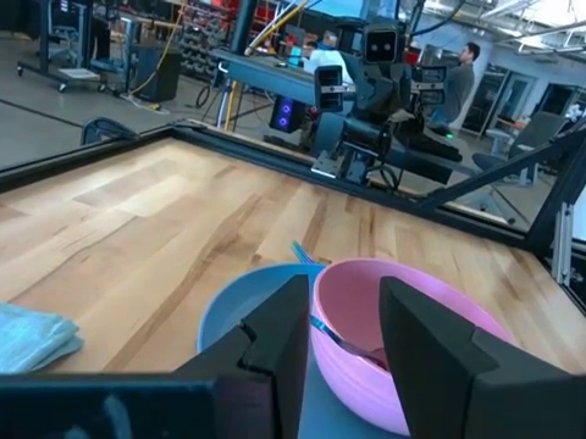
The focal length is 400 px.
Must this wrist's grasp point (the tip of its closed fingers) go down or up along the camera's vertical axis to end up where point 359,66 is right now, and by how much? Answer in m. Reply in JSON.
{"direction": "up", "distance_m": 0.237}

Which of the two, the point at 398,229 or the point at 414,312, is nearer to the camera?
the point at 414,312

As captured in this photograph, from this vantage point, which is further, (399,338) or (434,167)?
(434,167)

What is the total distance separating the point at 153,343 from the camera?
1.054 feet

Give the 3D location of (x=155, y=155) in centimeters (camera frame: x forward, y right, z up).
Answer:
(69.8, -23.8, 11.1)

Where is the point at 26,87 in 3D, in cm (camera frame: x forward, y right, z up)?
(344.6, -226.6, 112.7)

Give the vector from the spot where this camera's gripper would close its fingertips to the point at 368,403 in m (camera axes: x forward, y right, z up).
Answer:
(0.132, 0.032, -0.094)

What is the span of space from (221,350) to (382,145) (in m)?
0.673

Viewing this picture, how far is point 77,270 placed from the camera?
37.6cm

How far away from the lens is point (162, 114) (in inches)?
149.69

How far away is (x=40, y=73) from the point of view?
3.663 m

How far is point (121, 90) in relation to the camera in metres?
3.944

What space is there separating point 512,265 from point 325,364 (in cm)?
53.7

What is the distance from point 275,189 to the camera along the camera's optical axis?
70.0 centimetres

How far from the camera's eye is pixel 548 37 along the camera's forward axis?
3.737 metres

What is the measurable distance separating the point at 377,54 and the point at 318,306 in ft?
1.360

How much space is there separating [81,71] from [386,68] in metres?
4.021

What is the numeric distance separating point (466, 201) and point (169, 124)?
0.632m

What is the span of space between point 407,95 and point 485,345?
52.6 cm

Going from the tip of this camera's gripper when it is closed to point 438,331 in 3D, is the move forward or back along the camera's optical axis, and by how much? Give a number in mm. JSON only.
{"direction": "back", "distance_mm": 38}

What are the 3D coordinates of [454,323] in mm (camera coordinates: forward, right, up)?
(74, 31, -20)

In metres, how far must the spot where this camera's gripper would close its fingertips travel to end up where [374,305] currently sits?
0.253

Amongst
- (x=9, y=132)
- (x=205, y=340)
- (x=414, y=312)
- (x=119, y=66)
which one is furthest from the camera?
(x=119, y=66)

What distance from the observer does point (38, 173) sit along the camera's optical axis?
1.652 feet

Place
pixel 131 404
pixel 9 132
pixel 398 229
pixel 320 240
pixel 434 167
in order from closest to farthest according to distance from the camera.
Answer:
1. pixel 131 404
2. pixel 320 240
3. pixel 398 229
4. pixel 434 167
5. pixel 9 132

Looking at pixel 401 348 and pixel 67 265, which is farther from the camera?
pixel 67 265

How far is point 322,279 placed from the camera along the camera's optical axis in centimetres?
30.9
